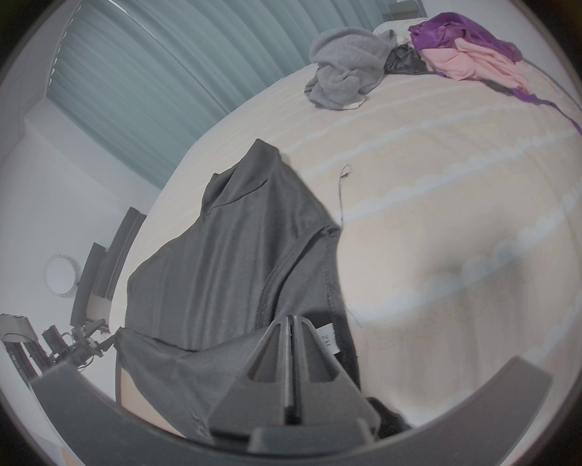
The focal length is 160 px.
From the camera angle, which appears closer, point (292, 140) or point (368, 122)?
point (368, 122)

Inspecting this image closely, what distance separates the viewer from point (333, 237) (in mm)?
130

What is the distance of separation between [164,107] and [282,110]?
163.8cm

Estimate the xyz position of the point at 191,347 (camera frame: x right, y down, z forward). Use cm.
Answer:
(-11.1, 12.8, 14.0)

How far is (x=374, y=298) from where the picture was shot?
0.315 ft

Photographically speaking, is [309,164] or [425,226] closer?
[425,226]

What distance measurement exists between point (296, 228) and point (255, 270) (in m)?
0.054

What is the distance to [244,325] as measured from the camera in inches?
4.89

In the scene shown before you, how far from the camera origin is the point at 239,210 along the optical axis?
0.213 metres

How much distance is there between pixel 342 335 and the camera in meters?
0.091

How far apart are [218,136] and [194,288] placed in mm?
701

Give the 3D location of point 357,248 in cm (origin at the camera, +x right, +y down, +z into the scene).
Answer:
(5.0, 1.2, 11.8)

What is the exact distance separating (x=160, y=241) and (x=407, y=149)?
0.534 m

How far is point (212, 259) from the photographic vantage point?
192mm

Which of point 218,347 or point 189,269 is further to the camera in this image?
point 189,269

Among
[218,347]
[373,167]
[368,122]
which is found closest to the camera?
[218,347]

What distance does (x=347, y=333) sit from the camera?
3.60 inches

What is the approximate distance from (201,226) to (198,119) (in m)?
1.619

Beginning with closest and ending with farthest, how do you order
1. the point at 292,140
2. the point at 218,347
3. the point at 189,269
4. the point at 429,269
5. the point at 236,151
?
the point at 429,269, the point at 218,347, the point at 189,269, the point at 292,140, the point at 236,151

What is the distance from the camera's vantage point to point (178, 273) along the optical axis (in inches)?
8.97

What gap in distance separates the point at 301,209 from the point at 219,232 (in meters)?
0.124

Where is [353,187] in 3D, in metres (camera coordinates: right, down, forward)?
(0.058, -0.042, 0.145)

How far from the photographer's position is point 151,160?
5.066 feet
